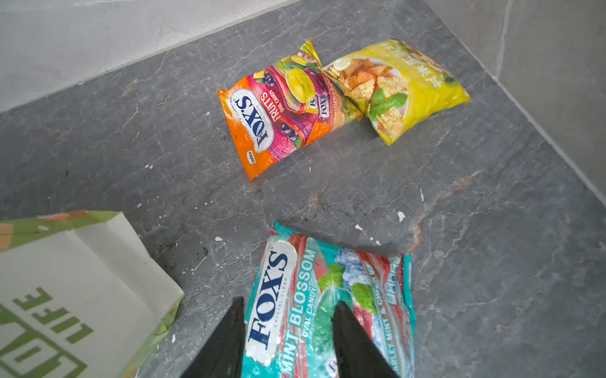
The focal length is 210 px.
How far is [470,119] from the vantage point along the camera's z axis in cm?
25.7

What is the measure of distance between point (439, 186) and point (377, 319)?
0.154 meters

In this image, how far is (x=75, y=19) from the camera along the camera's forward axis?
33.1 centimetres

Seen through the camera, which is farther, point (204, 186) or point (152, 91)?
point (152, 91)

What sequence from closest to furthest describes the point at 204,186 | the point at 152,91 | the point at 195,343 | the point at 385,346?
the point at 385,346, the point at 195,343, the point at 204,186, the point at 152,91

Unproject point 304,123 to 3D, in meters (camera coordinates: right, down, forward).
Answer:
(0.017, -0.074, 0.252)

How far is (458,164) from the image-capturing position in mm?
241

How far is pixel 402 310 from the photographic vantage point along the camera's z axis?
187mm

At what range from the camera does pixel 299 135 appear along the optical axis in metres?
0.253

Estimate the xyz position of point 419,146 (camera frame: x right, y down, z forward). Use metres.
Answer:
(0.156, -0.048, 0.255)

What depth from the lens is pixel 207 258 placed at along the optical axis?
0.799 ft

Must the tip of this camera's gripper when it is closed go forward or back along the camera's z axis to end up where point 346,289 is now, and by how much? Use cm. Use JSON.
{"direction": "forward", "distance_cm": 8.5}

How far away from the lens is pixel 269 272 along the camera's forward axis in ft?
0.665

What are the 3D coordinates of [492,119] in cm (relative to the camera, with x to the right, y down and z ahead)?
(24.3, -7.9, 25.3)

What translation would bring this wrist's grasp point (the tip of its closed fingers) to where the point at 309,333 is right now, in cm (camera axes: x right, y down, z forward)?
(1.8, 6.2, 8.2)

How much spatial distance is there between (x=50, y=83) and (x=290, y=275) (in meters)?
0.543

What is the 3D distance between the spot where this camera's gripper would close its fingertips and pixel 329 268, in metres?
0.103

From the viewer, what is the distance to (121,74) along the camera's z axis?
1.213ft

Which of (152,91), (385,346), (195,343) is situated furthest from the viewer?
(152,91)

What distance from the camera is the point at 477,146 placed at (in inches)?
9.64

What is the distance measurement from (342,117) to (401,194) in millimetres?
109

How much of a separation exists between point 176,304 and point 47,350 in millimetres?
101

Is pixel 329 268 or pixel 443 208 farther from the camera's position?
pixel 443 208

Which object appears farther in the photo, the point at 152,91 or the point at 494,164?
the point at 152,91

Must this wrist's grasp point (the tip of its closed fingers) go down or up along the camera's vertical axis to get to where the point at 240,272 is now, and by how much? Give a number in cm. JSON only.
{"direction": "down", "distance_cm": 3.6}

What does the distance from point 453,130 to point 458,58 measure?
4.35 inches

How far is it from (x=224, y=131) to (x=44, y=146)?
30.0 cm
